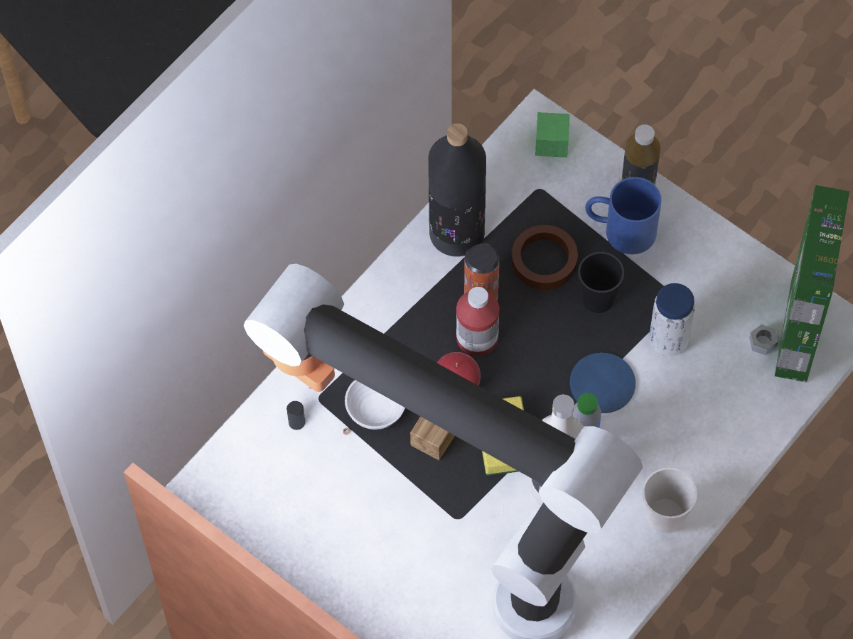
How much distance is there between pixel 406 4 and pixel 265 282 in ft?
1.76

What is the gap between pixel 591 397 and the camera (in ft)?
12.66

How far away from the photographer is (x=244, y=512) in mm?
3915

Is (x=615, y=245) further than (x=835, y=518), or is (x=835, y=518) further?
(x=835, y=518)

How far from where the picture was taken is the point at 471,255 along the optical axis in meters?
3.96

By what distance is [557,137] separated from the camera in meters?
4.14

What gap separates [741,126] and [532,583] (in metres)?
1.77

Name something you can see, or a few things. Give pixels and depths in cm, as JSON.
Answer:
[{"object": "nut", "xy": [766, 333], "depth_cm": 403.0}, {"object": "box", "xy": [812, 282], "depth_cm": 374.0}]

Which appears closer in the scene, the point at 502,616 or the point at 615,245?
the point at 502,616

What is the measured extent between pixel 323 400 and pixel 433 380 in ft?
2.14

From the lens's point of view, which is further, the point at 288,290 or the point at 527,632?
the point at 527,632

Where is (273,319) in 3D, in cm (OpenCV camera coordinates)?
(-20.2, 0.0, 342.0)

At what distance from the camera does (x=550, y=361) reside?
4.02 metres

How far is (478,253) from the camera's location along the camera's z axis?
3.96 m

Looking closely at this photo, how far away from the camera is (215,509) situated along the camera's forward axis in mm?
3918

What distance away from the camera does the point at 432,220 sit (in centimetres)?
404.7

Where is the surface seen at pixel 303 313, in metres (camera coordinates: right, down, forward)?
(-0.162, -0.008, 3.430)

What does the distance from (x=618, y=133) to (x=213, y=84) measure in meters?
1.61
